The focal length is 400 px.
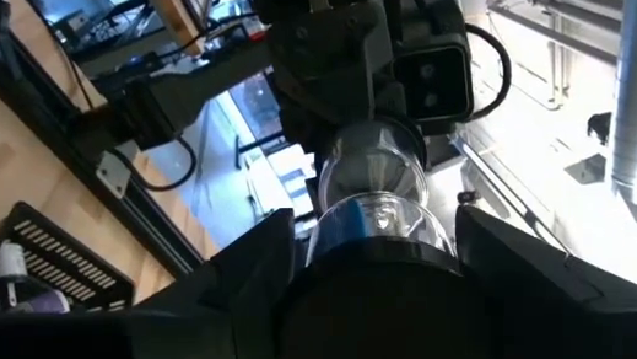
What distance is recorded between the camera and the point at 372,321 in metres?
0.076

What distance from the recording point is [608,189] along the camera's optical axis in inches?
100.09

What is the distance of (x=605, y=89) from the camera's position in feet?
8.964

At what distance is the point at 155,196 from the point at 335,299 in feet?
2.089

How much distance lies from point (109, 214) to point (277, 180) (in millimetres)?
4356

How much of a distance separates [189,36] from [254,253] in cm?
147.2

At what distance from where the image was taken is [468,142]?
15.000 feet

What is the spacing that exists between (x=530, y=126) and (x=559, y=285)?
4169 mm

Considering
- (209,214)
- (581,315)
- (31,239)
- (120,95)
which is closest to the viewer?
(581,315)

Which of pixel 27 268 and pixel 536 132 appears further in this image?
pixel 536 132

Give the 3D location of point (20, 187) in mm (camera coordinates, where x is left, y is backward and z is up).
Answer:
(306, -428, -8)

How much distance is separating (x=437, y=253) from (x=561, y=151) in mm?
3986

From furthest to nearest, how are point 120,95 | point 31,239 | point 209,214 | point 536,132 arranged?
point 536,132, point 209,214, point 120,95, point 31,239

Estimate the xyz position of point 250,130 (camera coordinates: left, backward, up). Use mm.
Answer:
(771, -4651, 563)

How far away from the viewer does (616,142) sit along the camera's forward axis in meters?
2.178

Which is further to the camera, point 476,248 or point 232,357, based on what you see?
point 476,248

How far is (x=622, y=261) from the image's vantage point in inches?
103.56

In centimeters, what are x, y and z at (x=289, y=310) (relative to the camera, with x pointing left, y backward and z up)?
(0.5, -7.7, -2.4)

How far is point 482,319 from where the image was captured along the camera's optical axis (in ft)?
0.250

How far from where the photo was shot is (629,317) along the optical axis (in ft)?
0.172

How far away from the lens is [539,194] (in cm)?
367.3

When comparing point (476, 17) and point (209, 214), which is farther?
point (476, 17)

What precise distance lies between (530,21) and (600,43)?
674 millimetres
